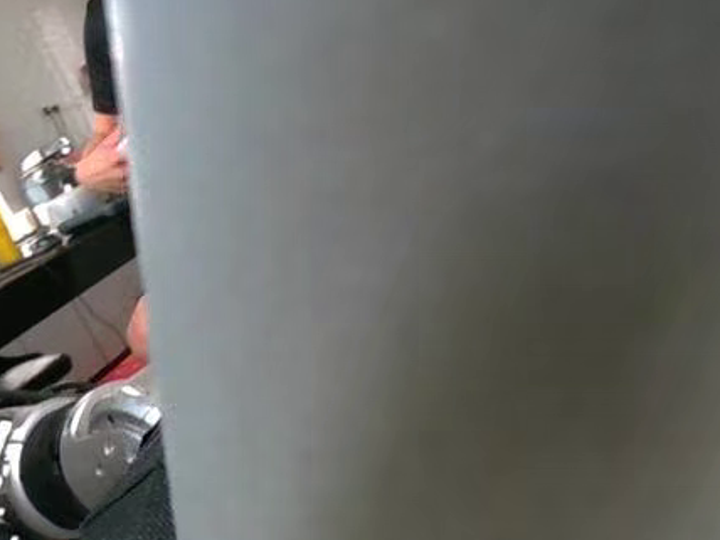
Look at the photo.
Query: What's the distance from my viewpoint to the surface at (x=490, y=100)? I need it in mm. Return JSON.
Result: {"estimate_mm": 40}
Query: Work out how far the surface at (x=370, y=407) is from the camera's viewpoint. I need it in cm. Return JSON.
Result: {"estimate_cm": 4.7}
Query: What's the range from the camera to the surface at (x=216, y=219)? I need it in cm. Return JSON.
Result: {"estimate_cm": 4.6}
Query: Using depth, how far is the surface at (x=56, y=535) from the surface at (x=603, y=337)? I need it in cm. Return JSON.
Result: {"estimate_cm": 32.3}
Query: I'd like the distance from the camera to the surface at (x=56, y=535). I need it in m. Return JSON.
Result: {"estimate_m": 0.300}
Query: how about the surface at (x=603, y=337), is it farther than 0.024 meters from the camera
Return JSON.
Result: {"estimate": true}
